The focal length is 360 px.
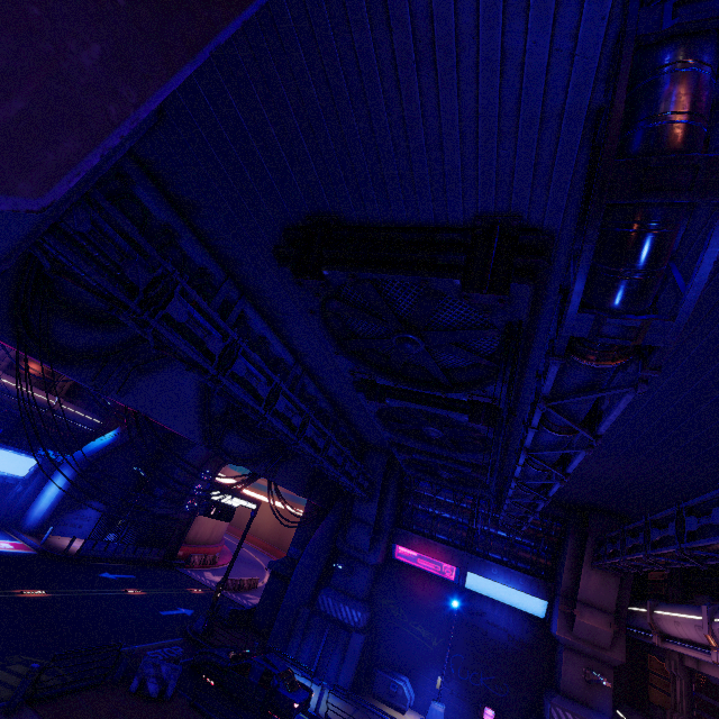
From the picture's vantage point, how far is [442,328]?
329 inches

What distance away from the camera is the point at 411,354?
999cm

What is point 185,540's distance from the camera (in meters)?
35.5

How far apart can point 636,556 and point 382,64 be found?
1683 cm

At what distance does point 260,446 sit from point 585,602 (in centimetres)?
1814

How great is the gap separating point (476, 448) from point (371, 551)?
1240 cm

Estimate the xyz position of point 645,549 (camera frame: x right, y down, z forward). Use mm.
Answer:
(9699, 6460, 12195)

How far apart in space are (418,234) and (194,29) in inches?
183

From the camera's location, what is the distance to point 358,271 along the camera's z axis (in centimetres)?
681

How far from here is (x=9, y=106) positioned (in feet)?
5.62

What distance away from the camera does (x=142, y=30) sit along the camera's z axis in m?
2.19

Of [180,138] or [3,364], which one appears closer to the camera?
[180,138]

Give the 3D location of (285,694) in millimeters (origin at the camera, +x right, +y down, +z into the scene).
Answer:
(-2888, 13161, 14109)

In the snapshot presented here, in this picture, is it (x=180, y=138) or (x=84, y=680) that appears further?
(x=84, y=680)

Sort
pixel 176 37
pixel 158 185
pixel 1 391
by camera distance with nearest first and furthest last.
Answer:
pixel 176 37 → pixel 158 185 → pixel 1 391

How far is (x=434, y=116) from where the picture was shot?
5.15 m

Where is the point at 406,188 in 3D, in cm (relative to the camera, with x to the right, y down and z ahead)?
(82, -300, 630)

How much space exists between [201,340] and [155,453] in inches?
1188

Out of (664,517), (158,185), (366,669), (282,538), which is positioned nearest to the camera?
(158,185)

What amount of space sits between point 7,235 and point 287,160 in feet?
14.2

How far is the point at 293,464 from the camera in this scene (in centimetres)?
2072

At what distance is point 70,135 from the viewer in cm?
195

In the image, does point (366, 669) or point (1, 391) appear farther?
point (1, 391)
